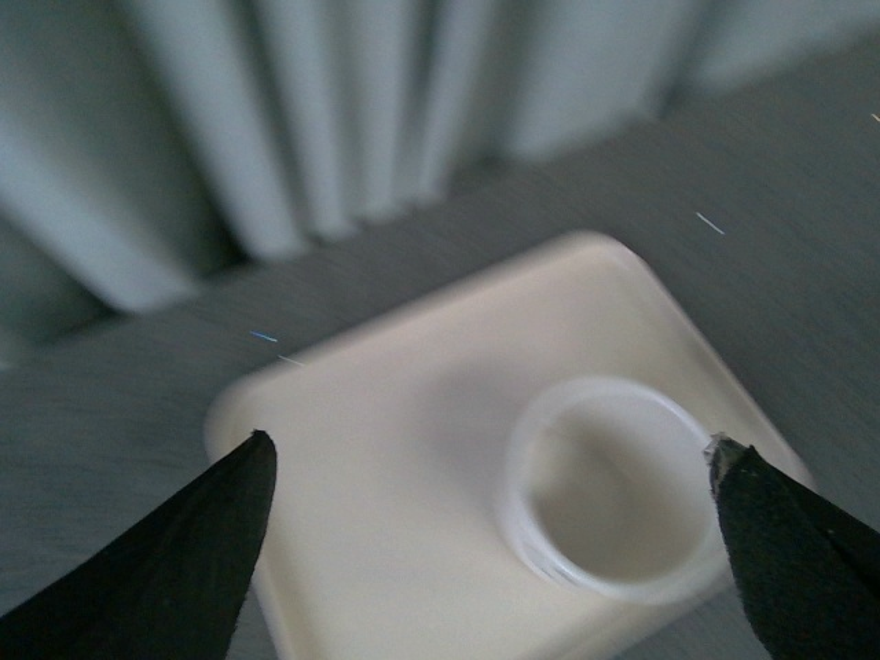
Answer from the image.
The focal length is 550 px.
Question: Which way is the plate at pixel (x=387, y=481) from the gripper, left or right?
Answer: Left.

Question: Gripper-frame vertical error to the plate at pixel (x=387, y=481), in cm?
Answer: You'd move 17.6 cm down.

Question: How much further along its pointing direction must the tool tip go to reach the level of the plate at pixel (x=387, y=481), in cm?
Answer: It's 17.1 cm.

